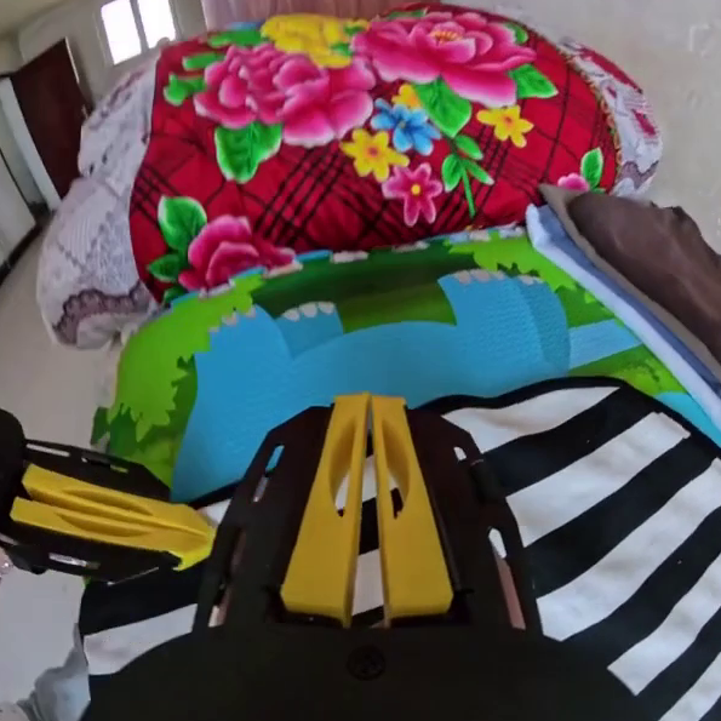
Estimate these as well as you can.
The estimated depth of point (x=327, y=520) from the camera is 2.8 in.
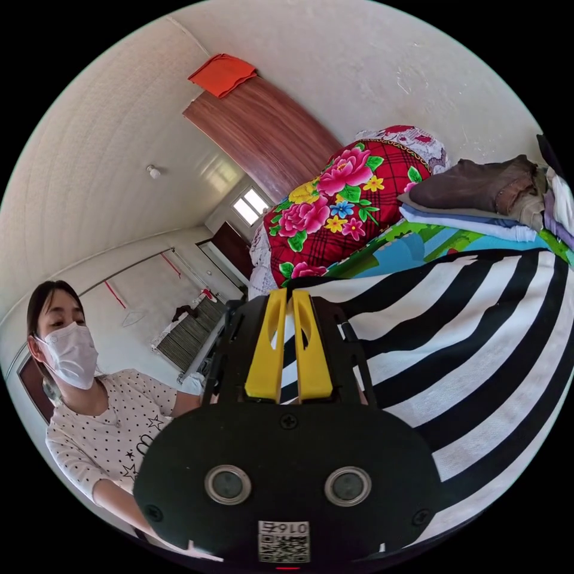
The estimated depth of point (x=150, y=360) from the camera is 90.2 in.
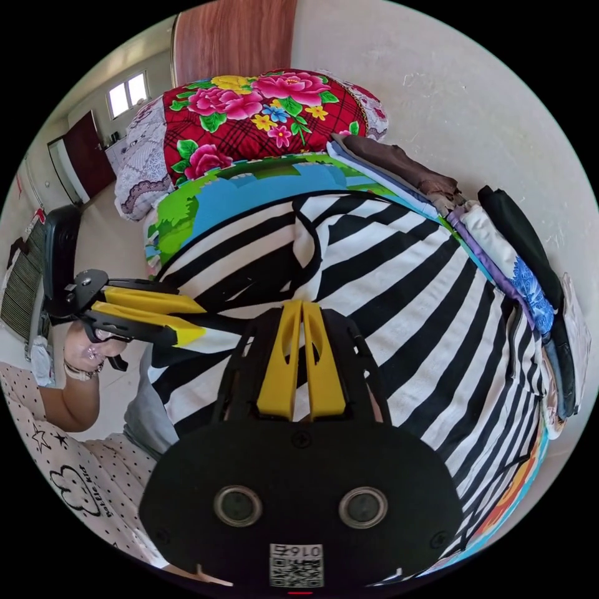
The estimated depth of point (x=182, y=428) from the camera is 6.8 in.
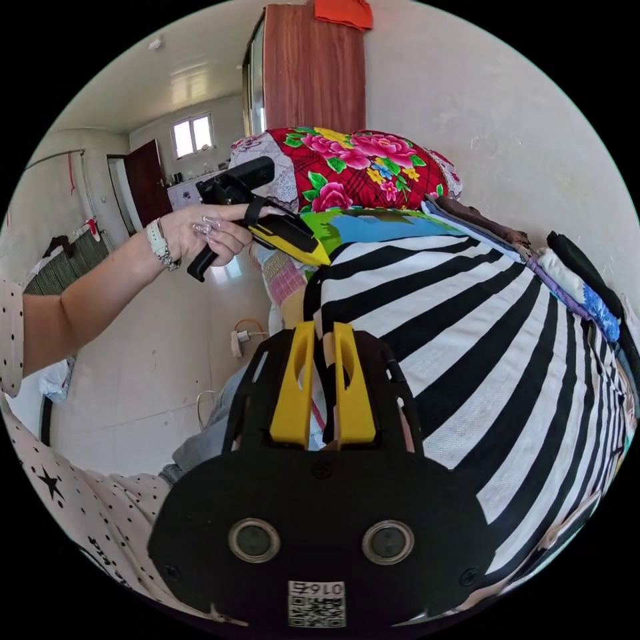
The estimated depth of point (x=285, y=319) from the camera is 14.3 in.
